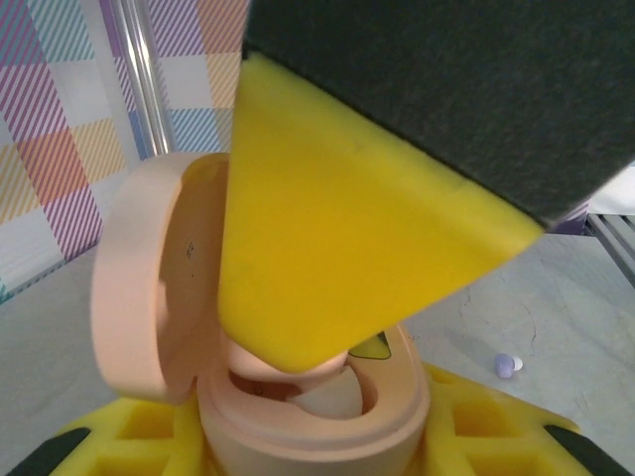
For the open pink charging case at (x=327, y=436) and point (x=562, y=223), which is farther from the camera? point (x=562, y=223)
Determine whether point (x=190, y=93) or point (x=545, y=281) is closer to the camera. point (x=545, y=281)
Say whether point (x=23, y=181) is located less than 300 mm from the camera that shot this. nope
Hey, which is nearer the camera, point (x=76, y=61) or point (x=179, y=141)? point (x=76, y=61)
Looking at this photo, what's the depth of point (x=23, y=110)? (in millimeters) 504 mm
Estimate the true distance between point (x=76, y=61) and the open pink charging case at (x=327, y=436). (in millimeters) 698 mm
